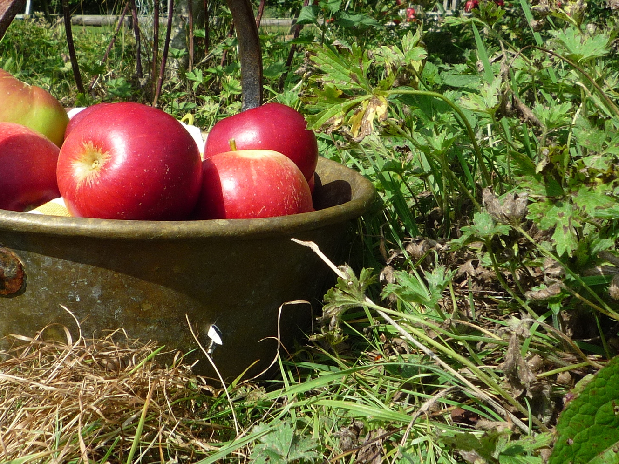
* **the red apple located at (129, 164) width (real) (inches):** 3.1
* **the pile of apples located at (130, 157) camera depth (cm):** 45.5
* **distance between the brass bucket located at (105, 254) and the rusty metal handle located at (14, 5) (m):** 0.133
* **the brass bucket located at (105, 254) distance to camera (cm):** 42.3
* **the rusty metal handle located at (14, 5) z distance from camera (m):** 0.424
